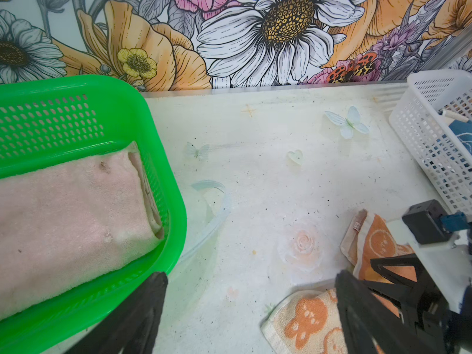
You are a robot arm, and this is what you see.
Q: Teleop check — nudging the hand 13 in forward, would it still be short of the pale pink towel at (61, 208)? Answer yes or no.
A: no
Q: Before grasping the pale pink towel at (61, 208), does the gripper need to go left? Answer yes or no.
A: yes
